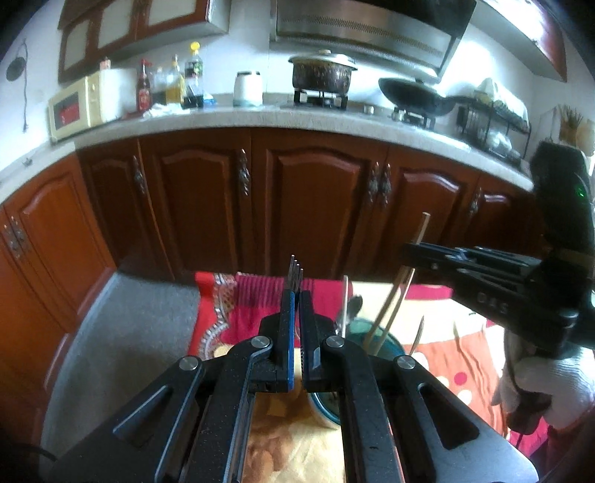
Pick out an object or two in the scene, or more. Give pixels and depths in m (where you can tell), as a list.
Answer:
- cabinets [308, 200]: 0.713 m
- teal holder [386, 343]

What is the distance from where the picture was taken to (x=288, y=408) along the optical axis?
260mm

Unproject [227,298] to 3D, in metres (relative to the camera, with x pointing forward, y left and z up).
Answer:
(0.386, 0.117, -0.097)

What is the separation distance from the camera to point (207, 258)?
883mm

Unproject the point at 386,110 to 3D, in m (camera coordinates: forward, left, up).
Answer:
(0.929, -0.454, 0.657)

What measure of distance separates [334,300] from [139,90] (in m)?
1.119

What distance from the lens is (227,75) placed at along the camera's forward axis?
88.9 centimetres

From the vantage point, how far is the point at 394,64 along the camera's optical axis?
31.55 inches

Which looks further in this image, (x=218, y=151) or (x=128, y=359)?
(x=128, y=359)

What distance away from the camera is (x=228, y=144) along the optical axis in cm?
60.4

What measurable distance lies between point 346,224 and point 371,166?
21.9 centimetres

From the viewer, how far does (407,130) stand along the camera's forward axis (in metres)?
0.535

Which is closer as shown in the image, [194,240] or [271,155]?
[271,155]

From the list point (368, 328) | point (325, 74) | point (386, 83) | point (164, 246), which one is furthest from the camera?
point (164, 246)

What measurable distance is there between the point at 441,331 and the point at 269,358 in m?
0.424

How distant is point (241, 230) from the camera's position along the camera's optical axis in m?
0.793

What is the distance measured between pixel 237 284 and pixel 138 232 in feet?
2.346

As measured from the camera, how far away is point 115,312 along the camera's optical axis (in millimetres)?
838
